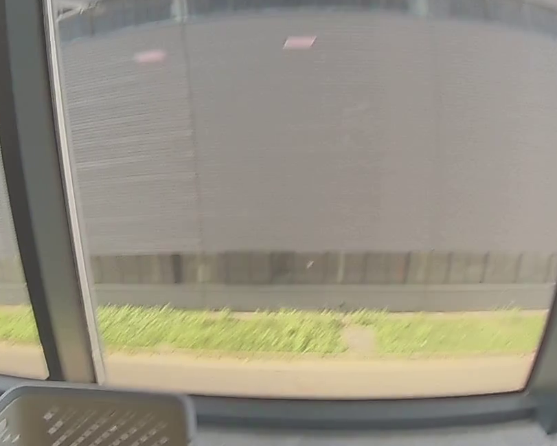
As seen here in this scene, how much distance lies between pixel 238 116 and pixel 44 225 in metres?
0.537

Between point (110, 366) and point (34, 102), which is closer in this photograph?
point (34, 102)

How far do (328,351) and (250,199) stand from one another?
48.4cm

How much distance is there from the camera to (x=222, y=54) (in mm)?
799

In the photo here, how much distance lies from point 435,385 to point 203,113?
1032 millimetres

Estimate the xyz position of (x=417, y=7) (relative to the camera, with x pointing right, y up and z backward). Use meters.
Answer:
(0.358, 0.505, -0.823)

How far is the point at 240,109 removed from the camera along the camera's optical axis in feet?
2.730

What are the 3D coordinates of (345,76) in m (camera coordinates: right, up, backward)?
(0.165, 0.334, -0.840)

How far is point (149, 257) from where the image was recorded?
2.947 feet

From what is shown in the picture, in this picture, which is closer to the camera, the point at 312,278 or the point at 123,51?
the point at 123,51

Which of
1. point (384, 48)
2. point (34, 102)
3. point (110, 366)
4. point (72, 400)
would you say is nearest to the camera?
point (72, 400)

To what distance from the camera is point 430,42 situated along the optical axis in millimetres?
845

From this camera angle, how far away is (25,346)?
93.7 cm

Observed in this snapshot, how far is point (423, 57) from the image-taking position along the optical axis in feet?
2.788

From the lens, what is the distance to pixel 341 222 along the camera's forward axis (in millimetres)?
917

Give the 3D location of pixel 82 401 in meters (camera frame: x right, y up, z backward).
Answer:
(-0.358, -0.344, -0.554)

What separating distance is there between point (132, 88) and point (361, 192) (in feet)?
1.973

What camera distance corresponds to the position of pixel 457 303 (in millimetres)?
1002

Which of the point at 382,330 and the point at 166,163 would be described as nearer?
the point at 166,163

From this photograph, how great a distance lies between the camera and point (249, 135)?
847 mm

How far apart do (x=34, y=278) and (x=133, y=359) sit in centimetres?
41.7

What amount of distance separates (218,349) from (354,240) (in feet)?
1.563

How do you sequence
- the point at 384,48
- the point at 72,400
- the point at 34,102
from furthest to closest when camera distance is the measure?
the point at 384,48 > the point at 34,102 > the point at 72,400
